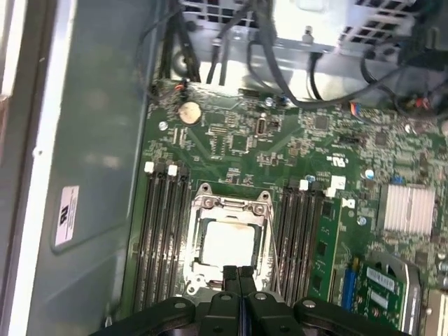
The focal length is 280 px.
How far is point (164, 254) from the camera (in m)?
0.252
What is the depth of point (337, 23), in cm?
17.9
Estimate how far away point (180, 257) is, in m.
0.252
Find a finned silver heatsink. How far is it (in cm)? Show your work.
Pixel: (407, 206)
Edge pixels: (379, 207), (433, 212)
Size in the image = sqrt((433 - 379)**2 + (212 - 207)**2) = 54 px
Physical size ~ 4.7 cm
Distance = focal length * physical size / size in the image = 280 * 4.7 / 54 = 24.4 cm
